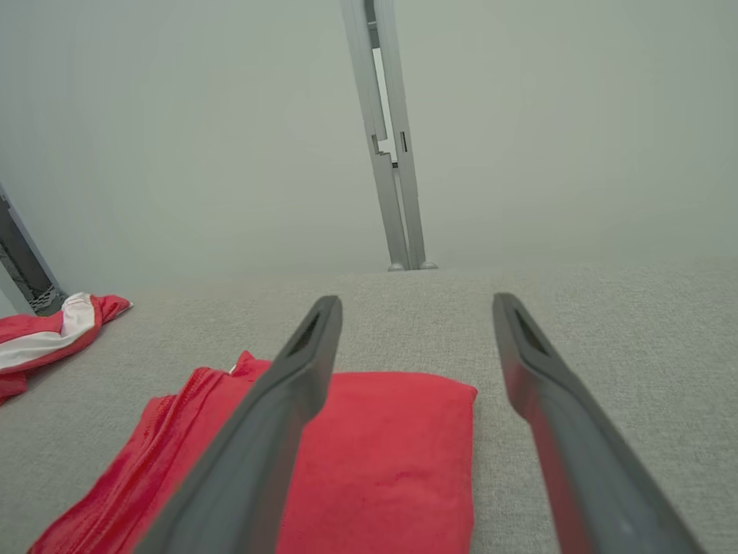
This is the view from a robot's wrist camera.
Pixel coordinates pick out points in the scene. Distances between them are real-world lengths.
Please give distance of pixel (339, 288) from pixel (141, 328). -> About 241 mm.
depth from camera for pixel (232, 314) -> About 458 mm.
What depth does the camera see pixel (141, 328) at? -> About 473 mm.
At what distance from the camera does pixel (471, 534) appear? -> About 179 mm.
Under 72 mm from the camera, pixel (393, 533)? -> No.
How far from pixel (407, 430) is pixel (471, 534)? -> About 59 mm.
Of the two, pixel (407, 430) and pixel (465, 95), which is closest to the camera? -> Pixel (407, 430).
